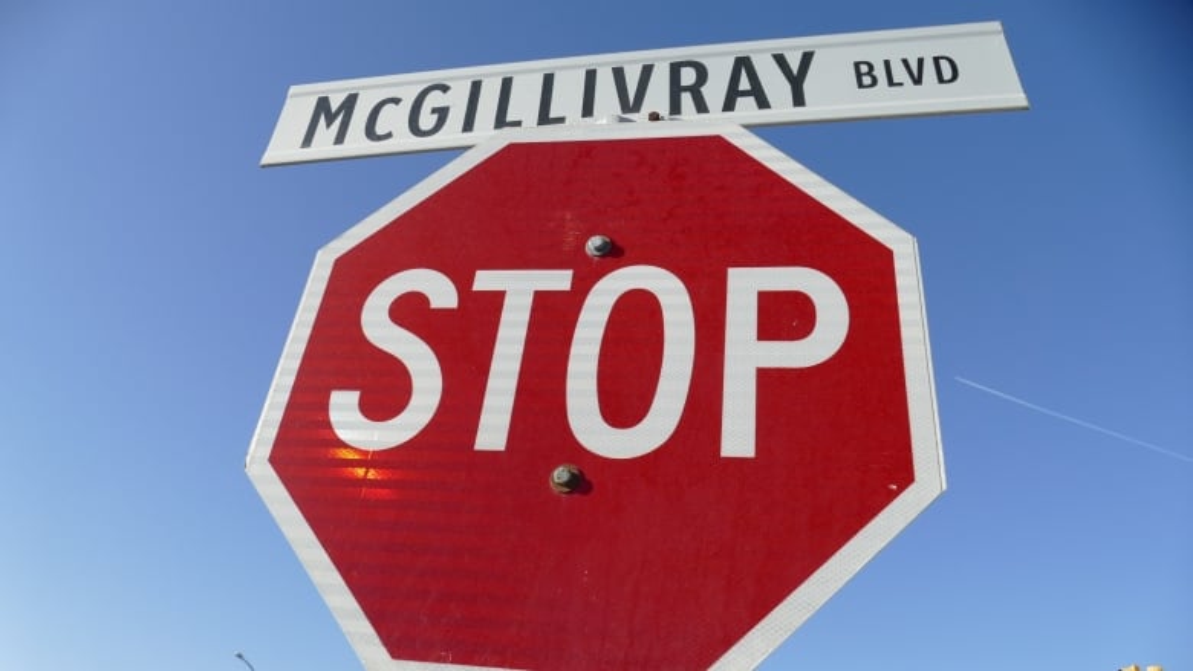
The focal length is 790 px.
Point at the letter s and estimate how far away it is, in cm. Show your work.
Location: (401, 352)
Endpoints: (370, 450), (422, 269)
Apparent span = √((422 − 370)² + (450 − 269)²) = 188 px
Real span ≈ 17.9 cm
Distance = focal length × real span / apparent span = 790 × 17.9 / 188 = 75.2 cm
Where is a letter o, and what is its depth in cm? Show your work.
Location: (667, 372)
Endpoints: (611, 457), (652, 266)
Apparent span = √((652 − 611)² + (457 − 266)²) = 195 px
Real span ≈ 17.6 cm
Distance = focal length × real span / apparent span = 790 × 17.6 / 195 = 71.3 cm
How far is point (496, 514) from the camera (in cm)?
66.3
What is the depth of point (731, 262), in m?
0.75
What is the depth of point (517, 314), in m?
0.76
